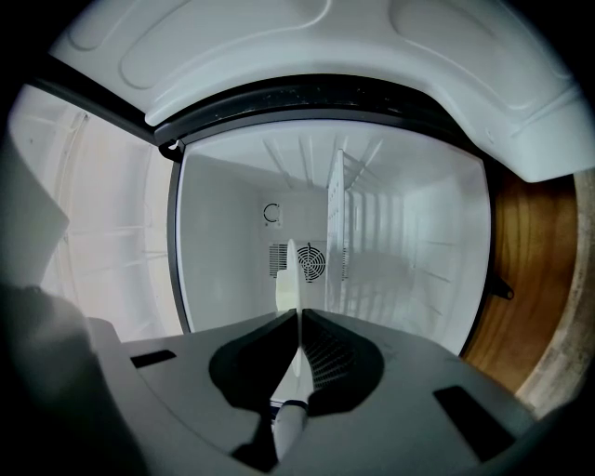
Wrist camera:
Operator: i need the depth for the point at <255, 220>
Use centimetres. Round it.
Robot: 33 centimetres from the camera.
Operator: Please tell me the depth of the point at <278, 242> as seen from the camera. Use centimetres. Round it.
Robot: It's roughly 33 centimetres from the lens.
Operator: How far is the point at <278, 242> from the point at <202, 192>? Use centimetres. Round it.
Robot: Roughly 20 centimetres in a straight line.
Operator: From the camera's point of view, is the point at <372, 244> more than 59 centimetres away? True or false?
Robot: False
